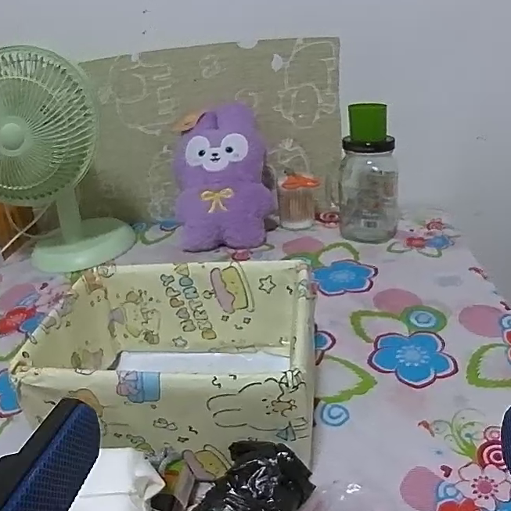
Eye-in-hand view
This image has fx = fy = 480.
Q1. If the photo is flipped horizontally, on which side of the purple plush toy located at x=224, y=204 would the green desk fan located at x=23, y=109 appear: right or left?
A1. right

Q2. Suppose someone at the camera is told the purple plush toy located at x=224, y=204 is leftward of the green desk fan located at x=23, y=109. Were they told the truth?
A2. no

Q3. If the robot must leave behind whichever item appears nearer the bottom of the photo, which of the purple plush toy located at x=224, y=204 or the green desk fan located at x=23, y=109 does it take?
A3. the green desk fan

